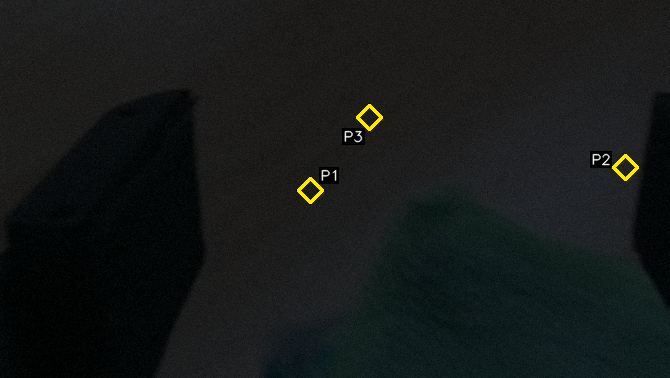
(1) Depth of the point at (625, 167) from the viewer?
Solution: 7.2 inches
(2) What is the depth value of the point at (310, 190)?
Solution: 7.3 inches
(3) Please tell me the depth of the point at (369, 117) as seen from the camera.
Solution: 7.6 inches
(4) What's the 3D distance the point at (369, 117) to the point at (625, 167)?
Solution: 2.7 inches
